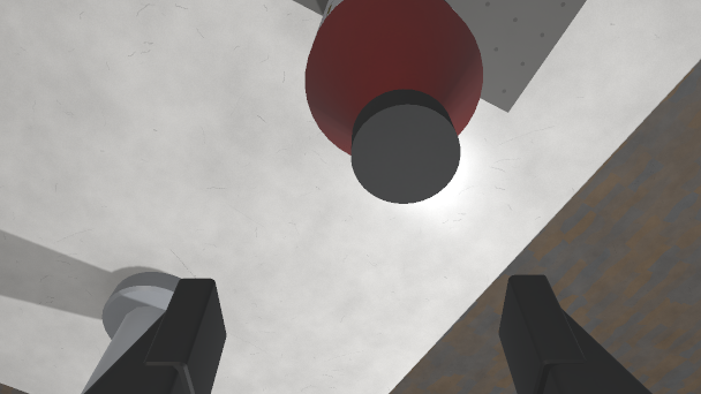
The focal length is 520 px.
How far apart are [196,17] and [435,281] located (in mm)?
273

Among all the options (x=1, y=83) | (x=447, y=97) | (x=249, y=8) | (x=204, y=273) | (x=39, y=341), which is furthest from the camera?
(x=39, y=341)

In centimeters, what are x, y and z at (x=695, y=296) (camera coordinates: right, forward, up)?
(92.7, 139.8, -26.8)

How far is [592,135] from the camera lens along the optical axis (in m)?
0.37

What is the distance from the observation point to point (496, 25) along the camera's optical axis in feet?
1.08

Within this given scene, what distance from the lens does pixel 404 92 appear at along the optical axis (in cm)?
14.3

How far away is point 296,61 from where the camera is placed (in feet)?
1.13

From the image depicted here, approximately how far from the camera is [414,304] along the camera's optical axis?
1.467 ft

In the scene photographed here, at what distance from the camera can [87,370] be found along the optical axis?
1.630ft

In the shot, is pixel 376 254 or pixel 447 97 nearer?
pixel 447 97

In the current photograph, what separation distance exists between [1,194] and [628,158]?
4.012 feet

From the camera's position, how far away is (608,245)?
4.343ft

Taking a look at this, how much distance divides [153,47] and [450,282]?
0.29 metres

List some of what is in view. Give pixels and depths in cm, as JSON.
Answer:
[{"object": "bottle", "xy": [385, 59], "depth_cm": 16.2}]

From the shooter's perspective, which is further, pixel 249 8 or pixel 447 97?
pixel 249 8

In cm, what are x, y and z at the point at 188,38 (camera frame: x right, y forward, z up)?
(-10.7, 33.9, 10.5)

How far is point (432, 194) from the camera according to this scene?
147 mm

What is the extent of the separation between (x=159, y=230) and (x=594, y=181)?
110.2cm
